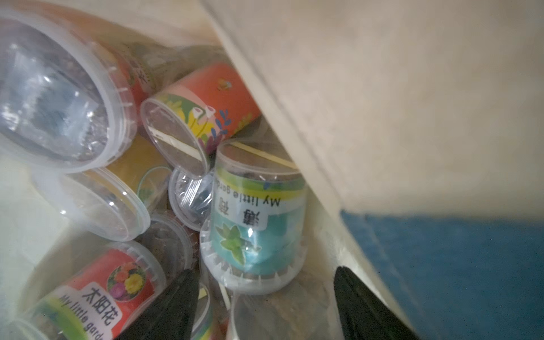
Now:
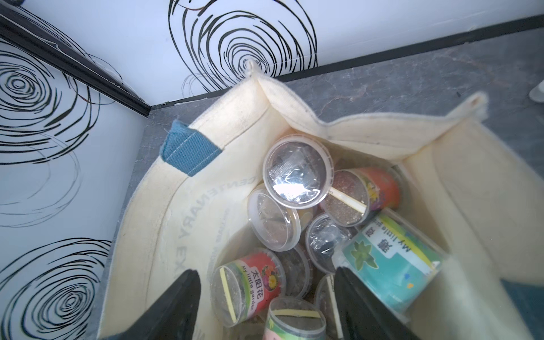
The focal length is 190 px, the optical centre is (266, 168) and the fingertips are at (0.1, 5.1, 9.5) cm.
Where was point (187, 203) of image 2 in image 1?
out of view
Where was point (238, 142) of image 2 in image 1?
out of view
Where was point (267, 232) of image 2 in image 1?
[98, 224]
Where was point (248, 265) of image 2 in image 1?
[76, 288]
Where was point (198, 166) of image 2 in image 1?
out of view
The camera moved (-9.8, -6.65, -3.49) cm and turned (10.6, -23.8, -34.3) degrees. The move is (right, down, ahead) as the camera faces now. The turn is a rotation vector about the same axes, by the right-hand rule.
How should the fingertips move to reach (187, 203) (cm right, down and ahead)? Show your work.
Match in image 1: out of view, so can't triangulate
Estimated depth: about 18.5 cm
Right of the camera: about -7.7 cm
Down from the camera: about 3.1 cm
Offset = (right, down, depth) - fingertips = (-7.7, 3.1, 18.5) - (0.1, 5.1, 9.5) = (-7.8, -2.0, 9.0) cm
If I closed now, would that point be between the fingertips? no
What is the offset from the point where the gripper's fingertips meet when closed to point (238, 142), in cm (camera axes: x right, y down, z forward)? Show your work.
Match in image 1: out of view, so can't triangulate
Estimated depth: about 16.2 cm
Right of the camera = (x - centre x) * depth / focal length = (238 - 266) * 16.2 / 190 = -2.4 cm
Down from the camera = (y - centre y) * depth / focal length = (142 - 168) * 16.2 / 190 = -2.2 cm
Offset = (right, down, depth) - fingertips = (-2.4, -2.2, 16.2) - (0.1, 5.1, 9.5) = (-2.5, -7.3, 6.7) cm
If I closed now, would that point be between the fingertips? no
